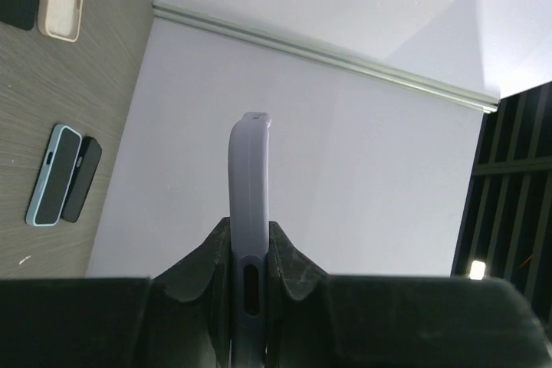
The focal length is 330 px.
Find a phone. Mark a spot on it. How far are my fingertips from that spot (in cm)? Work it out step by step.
Where the fingertips would meet: pixel (245, 225), depth ≈ 14.9 cm
Phone: pixel (60, 159), depth ≈ 49.4 cm
Ahead = object depth - fingertip depth = 49.4 - 14.9 = 34.5 cm
Right of the fingertips ≈ -28.7 cm
Down from the fingertips ≈ -5.7 cm
Total distance = √(ahead² + right² + down²) = √(34.5² + (-28.7)² + (-5.7)²) = 45.2 cm
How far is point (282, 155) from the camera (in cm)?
85.7
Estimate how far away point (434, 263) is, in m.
0.900
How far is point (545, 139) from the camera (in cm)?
205.6
